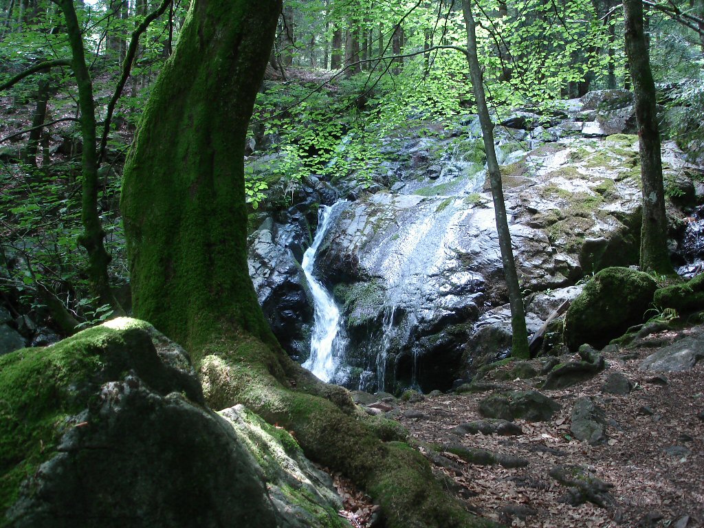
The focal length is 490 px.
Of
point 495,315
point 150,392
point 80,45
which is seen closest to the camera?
point 150,392

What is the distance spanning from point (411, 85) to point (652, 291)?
6520 millimetres

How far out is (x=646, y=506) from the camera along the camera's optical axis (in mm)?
3664

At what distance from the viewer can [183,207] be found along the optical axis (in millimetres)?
4238

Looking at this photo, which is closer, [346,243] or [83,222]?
[83,222]

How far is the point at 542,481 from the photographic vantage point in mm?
4152

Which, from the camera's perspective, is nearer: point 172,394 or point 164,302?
point 172,394

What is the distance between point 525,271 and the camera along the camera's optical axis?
37.1 feet

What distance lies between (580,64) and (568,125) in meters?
7.86

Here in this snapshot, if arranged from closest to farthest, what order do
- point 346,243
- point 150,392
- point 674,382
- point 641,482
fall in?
1. point 150,392
2. point 641,482
3. point 674,382
4. point 346,243

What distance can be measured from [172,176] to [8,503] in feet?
10.9

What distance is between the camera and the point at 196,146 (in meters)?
4.27

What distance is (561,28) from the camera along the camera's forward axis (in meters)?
10.8

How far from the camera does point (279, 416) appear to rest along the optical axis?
11.0ft

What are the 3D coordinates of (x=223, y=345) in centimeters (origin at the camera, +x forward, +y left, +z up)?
(380, 99, -63)

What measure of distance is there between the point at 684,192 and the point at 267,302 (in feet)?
35.8

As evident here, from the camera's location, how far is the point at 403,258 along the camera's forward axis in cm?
1282

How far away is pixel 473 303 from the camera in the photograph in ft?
36.0

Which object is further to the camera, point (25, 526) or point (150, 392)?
point (150, 392)

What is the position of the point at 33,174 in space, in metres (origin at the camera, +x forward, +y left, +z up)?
(9.35, 6.03, 1.70)

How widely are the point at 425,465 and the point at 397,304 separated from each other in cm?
841

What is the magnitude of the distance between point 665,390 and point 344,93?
12990 millimetres

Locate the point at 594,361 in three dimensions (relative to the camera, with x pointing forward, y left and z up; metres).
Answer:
(6.65, -3.26, -1.31)
